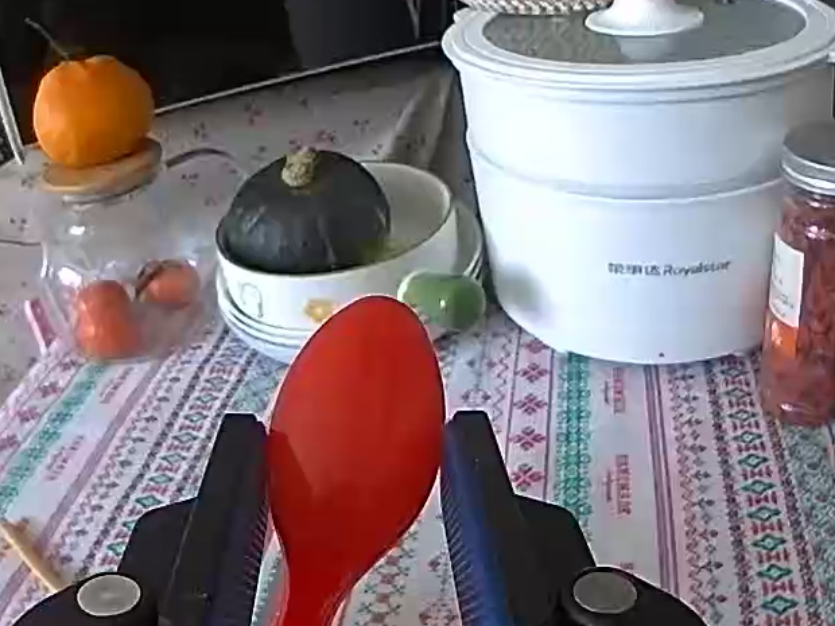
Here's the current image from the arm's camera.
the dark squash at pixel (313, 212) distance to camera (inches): 19.1
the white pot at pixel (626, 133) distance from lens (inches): 14.8
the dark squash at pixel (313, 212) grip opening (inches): 3.9
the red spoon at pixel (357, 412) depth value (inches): 4.7
